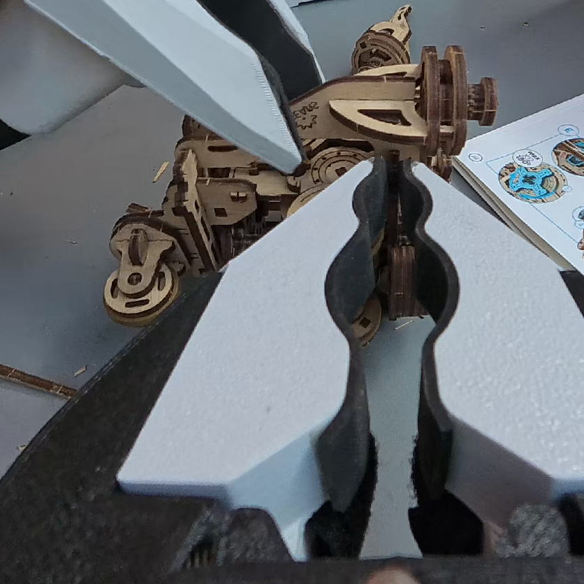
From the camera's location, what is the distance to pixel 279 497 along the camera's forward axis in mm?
73

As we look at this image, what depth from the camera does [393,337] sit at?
0.670 ft

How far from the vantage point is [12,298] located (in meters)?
0.233

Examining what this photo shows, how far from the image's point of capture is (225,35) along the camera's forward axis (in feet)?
0.395

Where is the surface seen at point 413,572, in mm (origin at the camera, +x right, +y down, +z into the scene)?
(12, 26, 55)

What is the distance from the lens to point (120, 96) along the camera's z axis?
0.964ft

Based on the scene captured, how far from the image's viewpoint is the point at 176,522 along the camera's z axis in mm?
68

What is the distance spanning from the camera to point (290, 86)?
15.0 cm

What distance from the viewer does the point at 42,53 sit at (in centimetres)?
13.3

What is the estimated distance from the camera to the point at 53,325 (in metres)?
0.225
